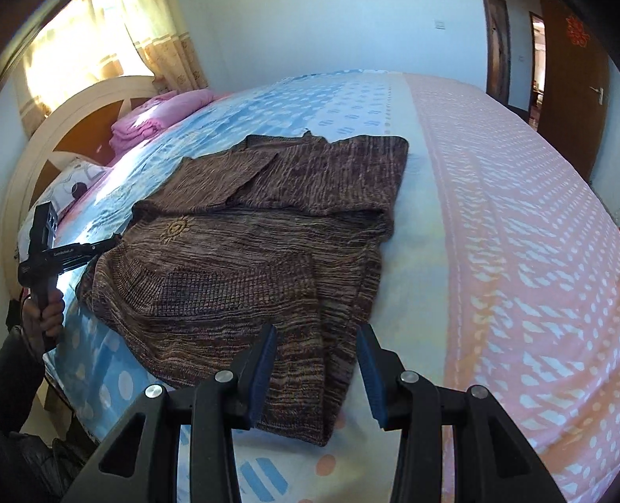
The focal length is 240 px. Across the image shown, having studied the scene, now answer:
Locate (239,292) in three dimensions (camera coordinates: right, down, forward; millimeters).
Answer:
(-58, 34, 193)

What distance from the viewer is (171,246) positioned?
0.835 feet

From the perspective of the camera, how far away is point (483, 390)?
0.057 m

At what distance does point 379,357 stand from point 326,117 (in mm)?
489

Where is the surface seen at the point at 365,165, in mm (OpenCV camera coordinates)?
(66, -103, 271)

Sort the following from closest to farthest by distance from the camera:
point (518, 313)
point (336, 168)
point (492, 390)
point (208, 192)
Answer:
point (492, 390) → point (518, 313) → point (336, 168) → point (208, 192)

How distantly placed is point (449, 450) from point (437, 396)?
8.6cm

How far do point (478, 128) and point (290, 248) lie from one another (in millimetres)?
462

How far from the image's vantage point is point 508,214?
0.636 feet

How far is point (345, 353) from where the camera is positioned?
0.144m

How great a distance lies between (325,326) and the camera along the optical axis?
6.25 inches

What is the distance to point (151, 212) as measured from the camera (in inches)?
13.00

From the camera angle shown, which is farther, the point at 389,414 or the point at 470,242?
the point at 470,242

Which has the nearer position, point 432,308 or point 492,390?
point 492,390

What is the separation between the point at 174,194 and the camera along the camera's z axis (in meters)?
0.344

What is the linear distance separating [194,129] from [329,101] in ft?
1.526

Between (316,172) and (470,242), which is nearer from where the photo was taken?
(470,242)

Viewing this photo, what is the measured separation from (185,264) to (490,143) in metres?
0.498

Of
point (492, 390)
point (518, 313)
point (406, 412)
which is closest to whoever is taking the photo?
point (406, 412)

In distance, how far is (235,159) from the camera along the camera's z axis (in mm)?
361

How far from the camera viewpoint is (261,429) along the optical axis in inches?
4.56

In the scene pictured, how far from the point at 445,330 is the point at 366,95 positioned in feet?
2.141

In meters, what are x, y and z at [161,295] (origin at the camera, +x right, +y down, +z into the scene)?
(-0.145, 0.041, 0.201)
